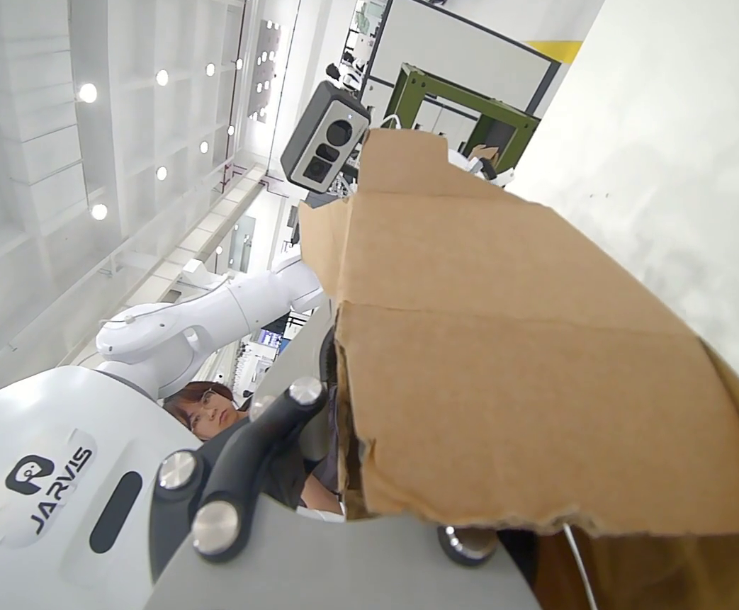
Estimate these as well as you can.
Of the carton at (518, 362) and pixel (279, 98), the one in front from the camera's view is the carton at (518, 362).
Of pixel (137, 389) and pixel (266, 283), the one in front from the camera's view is pixel (137, 389).
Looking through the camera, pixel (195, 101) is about 19.9 feet away.
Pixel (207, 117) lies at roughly 21.2 feet from the camera.
